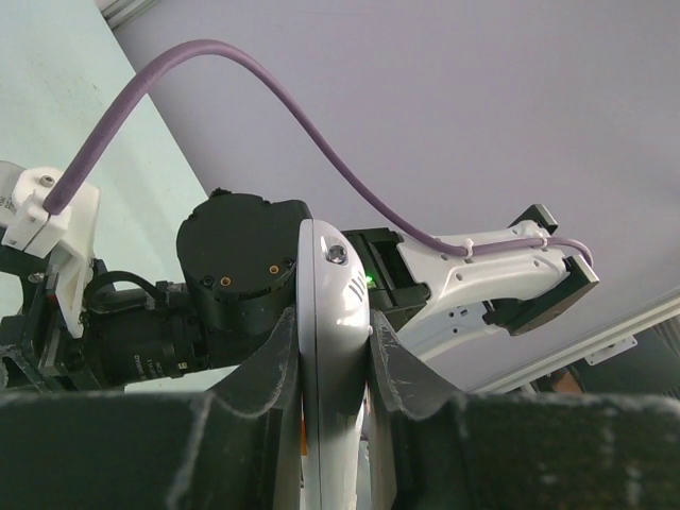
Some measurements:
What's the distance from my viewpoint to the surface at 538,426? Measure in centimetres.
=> Around 3.3 cm.
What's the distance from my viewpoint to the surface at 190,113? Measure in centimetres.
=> Around 83.9 cm.
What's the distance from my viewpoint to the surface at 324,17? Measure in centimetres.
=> Around 78.0 cm.
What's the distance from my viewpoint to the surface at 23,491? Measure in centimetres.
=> Around 3.0 cm.
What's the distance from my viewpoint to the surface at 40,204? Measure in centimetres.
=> Around 17.0 cm.
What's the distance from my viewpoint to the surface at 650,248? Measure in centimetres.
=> Around 76.5 cm.
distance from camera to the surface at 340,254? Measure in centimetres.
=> Depth: 11.3 cm.
